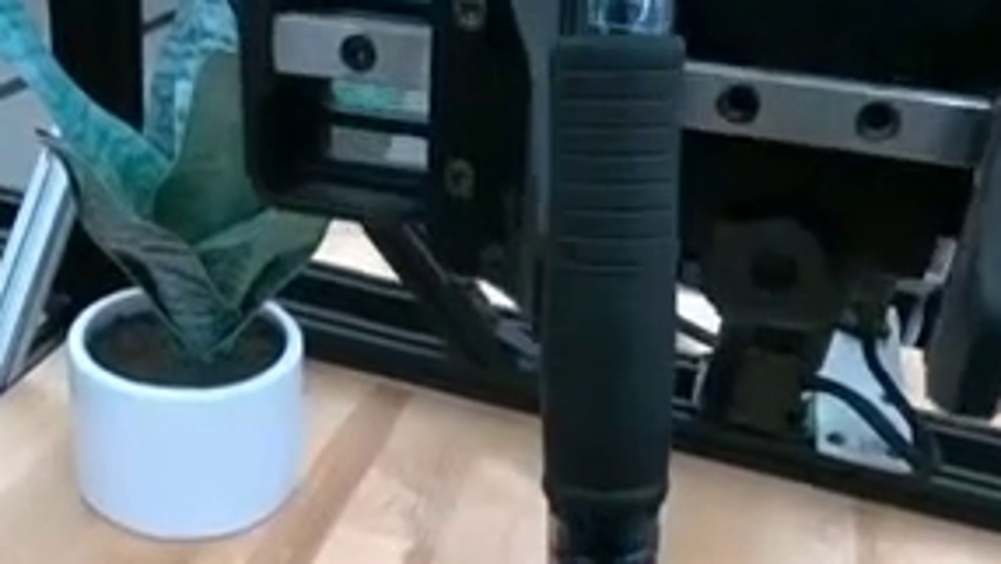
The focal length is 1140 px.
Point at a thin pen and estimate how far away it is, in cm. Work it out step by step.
Location: (607, 229)
Edge pixels: (544, 440), (670, 442)
Apparent size = √((670 − 544)² + (442 − 440)²) = 126 px
Physical size ≈ 1.1 cm
Depth = focal length × physical size ÷ apparent size = 1140 × 1.1 ÷ 126 = 10.0 cm
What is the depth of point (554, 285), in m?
0.096
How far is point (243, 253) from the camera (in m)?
0.422
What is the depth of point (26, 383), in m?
0.560
